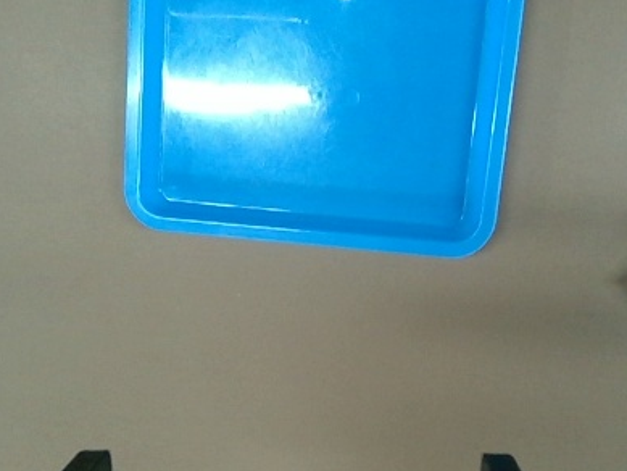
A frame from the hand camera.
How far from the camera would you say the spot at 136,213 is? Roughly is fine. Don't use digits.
twenty-two inches
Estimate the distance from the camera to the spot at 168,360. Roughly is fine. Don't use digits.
twenty-four inches
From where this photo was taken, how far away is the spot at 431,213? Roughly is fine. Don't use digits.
twenty-three inches
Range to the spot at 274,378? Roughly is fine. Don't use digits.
twenty-four inches
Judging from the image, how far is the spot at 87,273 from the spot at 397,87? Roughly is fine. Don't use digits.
thirteen inches
